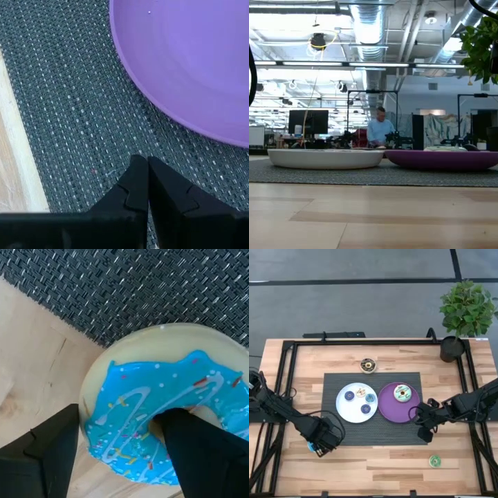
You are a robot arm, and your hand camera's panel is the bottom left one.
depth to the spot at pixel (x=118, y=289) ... 10 cm
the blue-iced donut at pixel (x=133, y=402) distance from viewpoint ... 9 cm
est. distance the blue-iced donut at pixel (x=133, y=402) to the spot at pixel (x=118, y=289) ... 5 cm
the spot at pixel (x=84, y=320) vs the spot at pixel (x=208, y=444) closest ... the spot at pixel (x=208, y=444)
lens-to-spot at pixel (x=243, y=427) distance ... 10 cm
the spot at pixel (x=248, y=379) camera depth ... 9 cm
